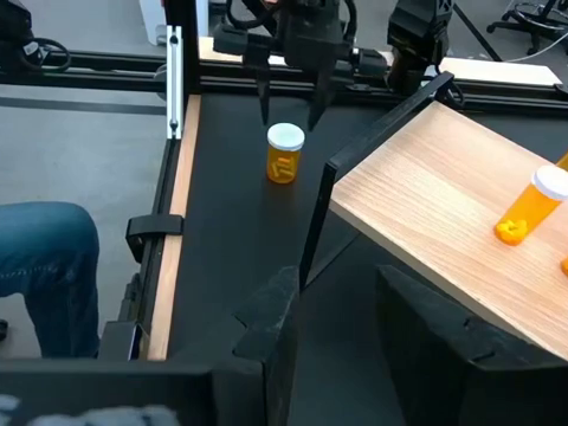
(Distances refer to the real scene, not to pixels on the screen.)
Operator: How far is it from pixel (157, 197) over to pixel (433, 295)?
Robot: 43.3 centimetres
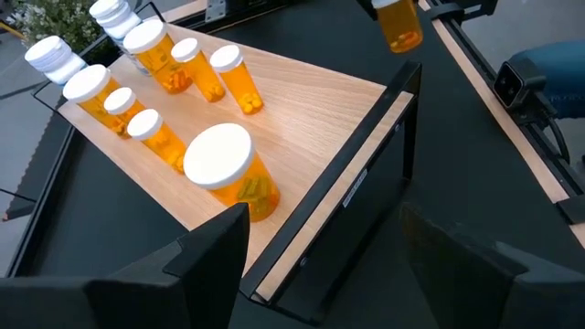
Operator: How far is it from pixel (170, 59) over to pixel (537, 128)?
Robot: 43.3 centimetres
